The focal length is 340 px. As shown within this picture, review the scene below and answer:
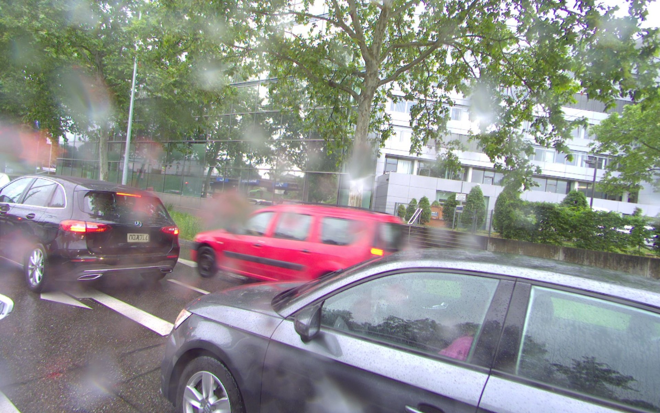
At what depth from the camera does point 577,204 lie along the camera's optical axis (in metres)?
17.1

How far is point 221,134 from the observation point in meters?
35.3

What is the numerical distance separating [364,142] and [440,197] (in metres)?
31.3

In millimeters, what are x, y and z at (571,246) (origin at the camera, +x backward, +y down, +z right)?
(-14823, 1281, 10472)

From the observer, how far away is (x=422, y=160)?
44475mm

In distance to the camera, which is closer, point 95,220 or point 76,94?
point 95,220

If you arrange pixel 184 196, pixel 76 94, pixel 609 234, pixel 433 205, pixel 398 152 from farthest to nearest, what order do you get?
pixel 398 152 → pixel 433 205 → pixel 184 196 → pixel 76 94 → pixel 609 234

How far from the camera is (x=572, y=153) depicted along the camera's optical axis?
8.40m

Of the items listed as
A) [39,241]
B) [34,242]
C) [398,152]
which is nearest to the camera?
[39,241]

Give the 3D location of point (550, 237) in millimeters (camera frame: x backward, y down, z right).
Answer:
(-15065, 953, 9720)

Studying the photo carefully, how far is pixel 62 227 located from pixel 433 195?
1454 inches

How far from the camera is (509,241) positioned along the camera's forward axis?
15703 millimetres

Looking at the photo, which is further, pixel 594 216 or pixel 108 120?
pixel 108 120

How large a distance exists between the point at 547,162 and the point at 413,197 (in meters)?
21.7

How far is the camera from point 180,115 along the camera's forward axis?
1694cm

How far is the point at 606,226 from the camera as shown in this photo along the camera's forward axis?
46.1 feet

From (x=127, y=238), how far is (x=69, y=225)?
2.23ft

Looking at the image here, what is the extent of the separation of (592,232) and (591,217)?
2.19 feet

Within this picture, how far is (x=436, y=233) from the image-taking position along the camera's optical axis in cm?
1847

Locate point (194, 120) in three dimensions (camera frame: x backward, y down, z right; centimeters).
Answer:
(-1896, -513, -769)

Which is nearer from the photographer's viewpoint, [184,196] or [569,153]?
[569,153]

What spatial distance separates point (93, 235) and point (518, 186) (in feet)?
29.8

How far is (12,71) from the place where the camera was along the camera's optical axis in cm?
1367
